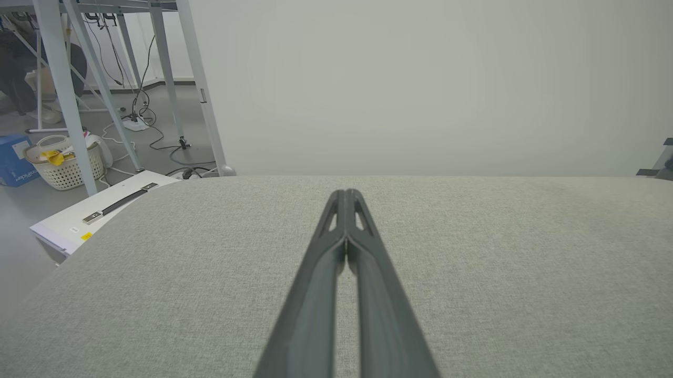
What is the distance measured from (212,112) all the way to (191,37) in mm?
145

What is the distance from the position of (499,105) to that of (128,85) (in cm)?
278.9

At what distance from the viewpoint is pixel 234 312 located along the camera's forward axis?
0.223m

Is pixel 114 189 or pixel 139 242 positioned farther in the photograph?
pixel 114 189

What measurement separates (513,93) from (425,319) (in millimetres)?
519

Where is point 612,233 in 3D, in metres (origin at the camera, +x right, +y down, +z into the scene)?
(0.346, 0.066, 0.303)

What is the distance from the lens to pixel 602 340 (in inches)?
7.72

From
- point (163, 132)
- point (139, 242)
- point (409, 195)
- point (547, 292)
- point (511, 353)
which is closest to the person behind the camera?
point (511, 353)

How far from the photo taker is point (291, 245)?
0.287 metres

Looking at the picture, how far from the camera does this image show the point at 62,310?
222 millimetres

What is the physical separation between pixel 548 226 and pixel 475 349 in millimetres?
216

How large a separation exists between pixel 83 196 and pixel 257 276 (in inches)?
45.18

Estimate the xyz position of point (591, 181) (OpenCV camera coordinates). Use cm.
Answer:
(44.1, 0.1, 42.3)

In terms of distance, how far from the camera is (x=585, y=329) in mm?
203

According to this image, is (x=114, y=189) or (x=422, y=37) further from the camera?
(x=114, y=189)

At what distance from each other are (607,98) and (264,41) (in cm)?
72.1

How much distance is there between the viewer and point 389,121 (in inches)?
21.70

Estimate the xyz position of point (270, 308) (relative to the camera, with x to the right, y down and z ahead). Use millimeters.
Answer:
(-58, 113, 225)

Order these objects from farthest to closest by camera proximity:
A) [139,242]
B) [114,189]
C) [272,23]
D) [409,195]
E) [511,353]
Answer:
[114,189]
[272,23]
[409,195]
[139,242]
[511,353]

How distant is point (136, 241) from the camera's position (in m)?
0.305

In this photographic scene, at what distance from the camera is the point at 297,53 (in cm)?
48.3

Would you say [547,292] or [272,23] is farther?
[272,23]

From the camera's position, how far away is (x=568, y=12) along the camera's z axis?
0.448m
